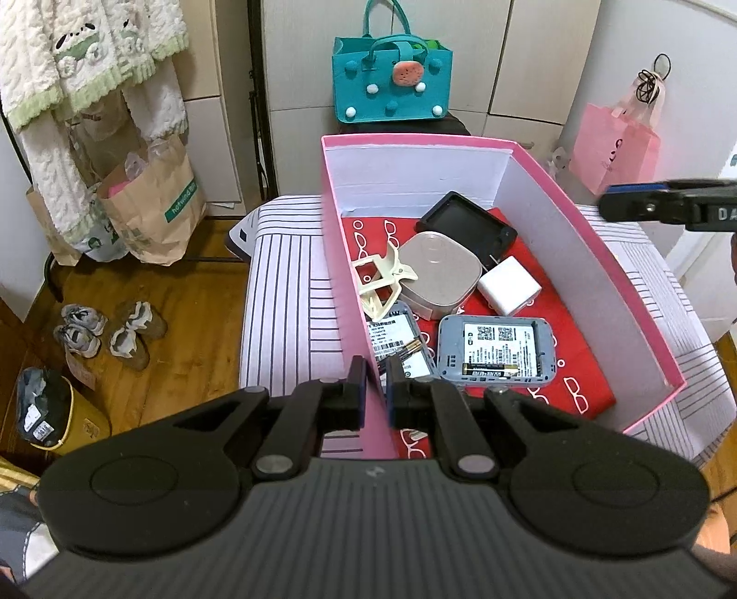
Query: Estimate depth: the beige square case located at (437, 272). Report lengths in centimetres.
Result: 29.8 centimetres.
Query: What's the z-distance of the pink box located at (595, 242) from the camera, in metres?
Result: 0.240 metres.
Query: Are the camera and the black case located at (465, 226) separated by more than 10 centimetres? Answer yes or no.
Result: Yes.
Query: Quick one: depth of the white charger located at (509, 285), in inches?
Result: 11.1 inches.
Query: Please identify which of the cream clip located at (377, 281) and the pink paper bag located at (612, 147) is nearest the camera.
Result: The cream clip.
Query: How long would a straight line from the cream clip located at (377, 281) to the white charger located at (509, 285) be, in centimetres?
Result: 11.7 centimetres.
